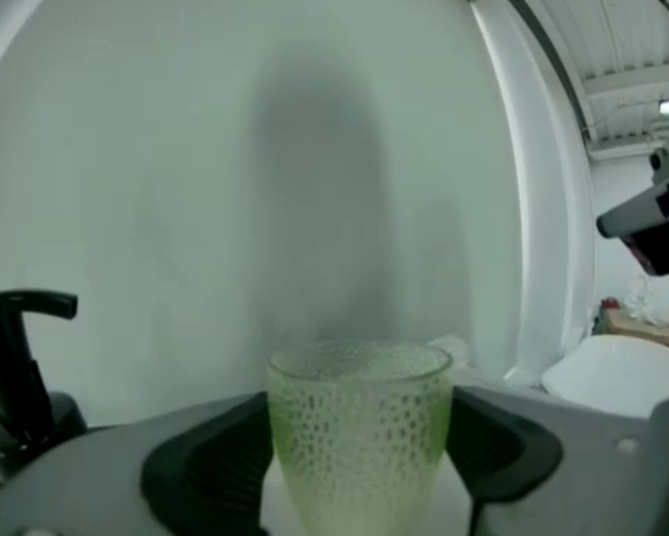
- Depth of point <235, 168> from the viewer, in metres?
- 0.247 metres.
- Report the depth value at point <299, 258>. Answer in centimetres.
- 28.6 centimetres.
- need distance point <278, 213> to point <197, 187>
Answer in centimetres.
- 10.2 centimetres.
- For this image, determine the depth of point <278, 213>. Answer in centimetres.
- 27.3 centimetres.
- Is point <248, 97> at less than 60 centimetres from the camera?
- Yes.
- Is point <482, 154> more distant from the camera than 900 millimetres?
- No.
